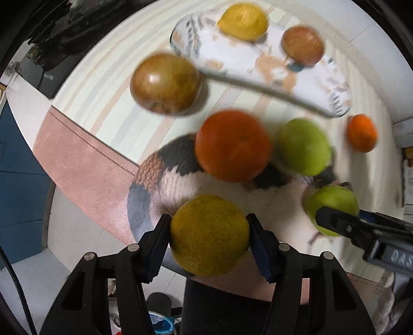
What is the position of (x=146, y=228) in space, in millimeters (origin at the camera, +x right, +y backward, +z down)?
(-65, -152, 56)

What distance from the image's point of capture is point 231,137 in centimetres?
11.1

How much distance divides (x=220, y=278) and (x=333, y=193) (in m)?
0.151

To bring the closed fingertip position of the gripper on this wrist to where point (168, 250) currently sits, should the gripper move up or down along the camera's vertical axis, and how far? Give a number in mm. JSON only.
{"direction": "down", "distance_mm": 46}

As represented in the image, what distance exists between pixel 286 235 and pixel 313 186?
69mm

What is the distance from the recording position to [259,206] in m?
0.160

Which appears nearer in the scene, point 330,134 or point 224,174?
point 224,174

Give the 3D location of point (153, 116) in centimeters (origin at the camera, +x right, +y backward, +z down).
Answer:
(-5.9, -15.8, -6.4)

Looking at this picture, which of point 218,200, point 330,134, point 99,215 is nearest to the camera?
point 218,200

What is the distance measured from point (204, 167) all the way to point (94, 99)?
17.9cm

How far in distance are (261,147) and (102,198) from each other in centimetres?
17.0

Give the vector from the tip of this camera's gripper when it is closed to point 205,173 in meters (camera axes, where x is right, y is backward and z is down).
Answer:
(-0.001, -0.028, -0.037)

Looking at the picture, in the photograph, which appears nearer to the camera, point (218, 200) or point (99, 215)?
point (218, 200)

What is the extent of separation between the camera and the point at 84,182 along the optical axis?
0.486ft

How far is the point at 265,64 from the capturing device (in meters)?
0.163

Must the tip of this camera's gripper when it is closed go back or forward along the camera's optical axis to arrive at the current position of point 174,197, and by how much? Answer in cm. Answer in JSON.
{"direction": "forward", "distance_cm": 2.5}

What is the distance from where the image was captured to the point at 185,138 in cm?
15.9

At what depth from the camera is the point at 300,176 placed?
16.6 cm

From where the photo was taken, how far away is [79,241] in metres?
0.858

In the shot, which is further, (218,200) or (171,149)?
(171,149)

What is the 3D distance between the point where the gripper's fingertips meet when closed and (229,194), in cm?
3.9

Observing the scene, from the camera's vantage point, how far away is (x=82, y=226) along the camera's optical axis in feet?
2.848

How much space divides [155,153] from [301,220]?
18.5 centimetres

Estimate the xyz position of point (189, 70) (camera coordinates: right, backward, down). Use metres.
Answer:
(-0.015, -0.110, -0.087)

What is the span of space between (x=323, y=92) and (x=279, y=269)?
246 mm

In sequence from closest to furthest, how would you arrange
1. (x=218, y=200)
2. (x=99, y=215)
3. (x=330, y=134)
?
1. (x=218, y=200)
2. (x=99, y=215)
3. (x=330, y=134)

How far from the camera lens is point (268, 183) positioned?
162 mm
